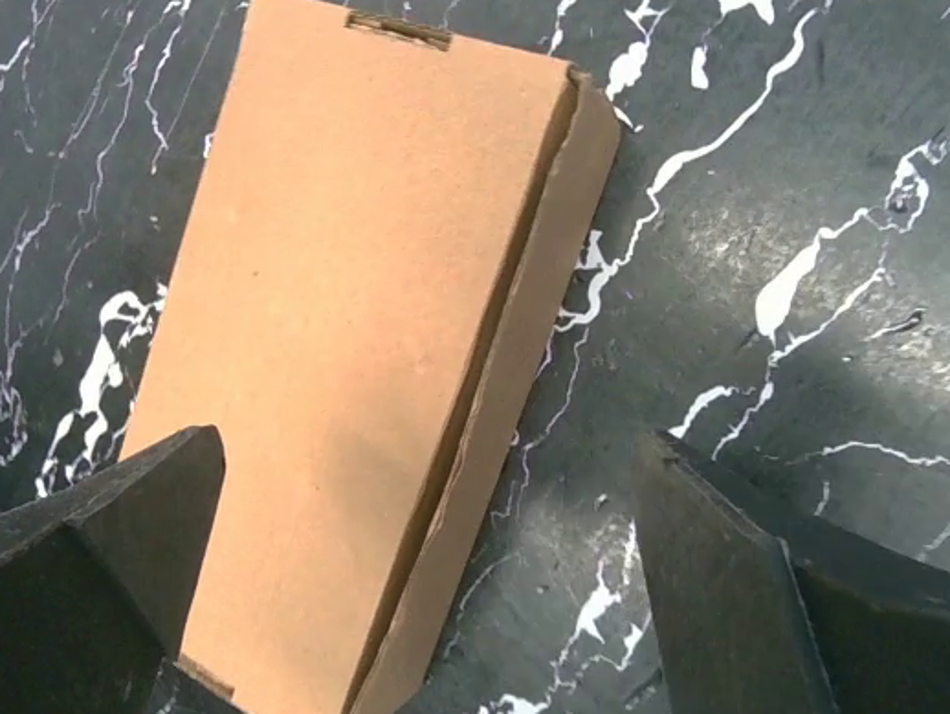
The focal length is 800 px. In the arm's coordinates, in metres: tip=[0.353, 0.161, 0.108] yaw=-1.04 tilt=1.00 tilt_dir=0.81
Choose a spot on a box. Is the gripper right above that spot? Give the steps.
Box: at (413, 145)
Where the gripper would land: (548, 430)
Error right in the image ≈ -0.017 m
Error up in the image ≈ 0.070 m
Image right, in the arm's axes = (cos(yaw), sin(yaw)) = (cos(-1.04), sin(-1.04)) = (0.506, -0.862)
Image up, in the arm's axes = (-sin(yaw), cos(yaw)) = (0.862, 0.506)
Move = error right × image right + error up × image up = -0.017 × (0.506, -0.862) + 0.070 × (0.862, 0.506) = (0.052, 0.050) m
Goal = tip + move = (0.353, 0.161) + (0.052, 0.050) = (0.405, 0.211) m
Length of the move = √(0.052² + 0.050²) = 0.072 m
Lined up (within 0.02 m)? 0.072 ≥ 0.02, so no
